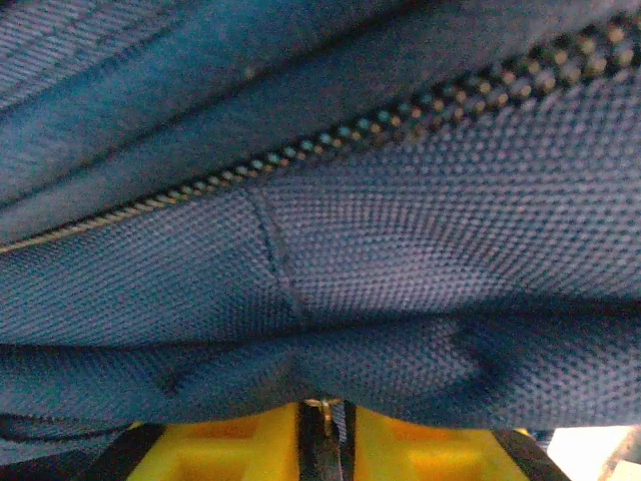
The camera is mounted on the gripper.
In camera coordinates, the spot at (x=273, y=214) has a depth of 6.8cm.
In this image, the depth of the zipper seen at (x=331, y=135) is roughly 6.2cm.
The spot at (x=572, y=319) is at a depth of 6.3cm.
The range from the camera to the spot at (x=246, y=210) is 6.9cm.
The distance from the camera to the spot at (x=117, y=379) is 7.4cm.
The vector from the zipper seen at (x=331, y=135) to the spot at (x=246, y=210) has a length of 2.0cm.
